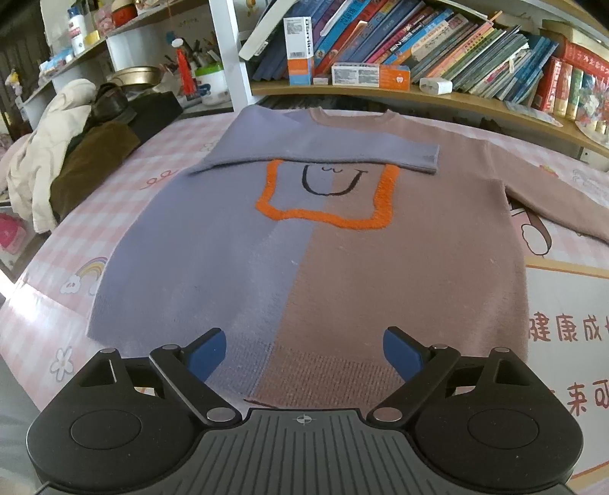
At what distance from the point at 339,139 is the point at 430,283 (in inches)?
9.46

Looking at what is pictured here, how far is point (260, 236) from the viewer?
9.67 inches

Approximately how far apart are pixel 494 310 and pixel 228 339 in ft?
0.63

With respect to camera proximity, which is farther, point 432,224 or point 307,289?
point 432,224

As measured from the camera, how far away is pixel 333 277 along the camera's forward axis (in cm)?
21.0

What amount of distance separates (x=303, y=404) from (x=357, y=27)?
0.58 metres

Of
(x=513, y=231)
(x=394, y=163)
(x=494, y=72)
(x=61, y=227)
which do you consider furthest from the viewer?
(x=494, y=72)

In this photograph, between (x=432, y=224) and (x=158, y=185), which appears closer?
(x=432, y=224)

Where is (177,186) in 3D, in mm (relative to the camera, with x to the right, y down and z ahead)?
(-159, -96, 319)

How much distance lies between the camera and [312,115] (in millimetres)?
423

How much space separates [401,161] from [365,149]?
0.166 ft

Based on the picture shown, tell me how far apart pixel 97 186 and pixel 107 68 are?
82.4cm

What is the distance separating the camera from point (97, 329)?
7.55 inches

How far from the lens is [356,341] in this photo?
0.18 m

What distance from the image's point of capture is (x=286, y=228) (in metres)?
0.25

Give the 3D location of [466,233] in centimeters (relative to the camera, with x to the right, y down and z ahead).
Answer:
(14.3, -2.7, 22.6)

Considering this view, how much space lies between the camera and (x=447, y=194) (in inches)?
10.32

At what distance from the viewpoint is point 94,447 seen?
0.04m

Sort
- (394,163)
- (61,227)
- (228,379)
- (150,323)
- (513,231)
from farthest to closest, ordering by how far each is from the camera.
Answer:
(61,227)
(394,163)
(513,231)
(150,323)
(228,379)

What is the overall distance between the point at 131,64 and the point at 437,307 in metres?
0.93

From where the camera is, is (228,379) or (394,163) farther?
(394,163)

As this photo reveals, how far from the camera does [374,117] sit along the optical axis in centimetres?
40.1

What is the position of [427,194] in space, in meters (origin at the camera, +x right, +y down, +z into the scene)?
(0.122, -0.069, 0.263)
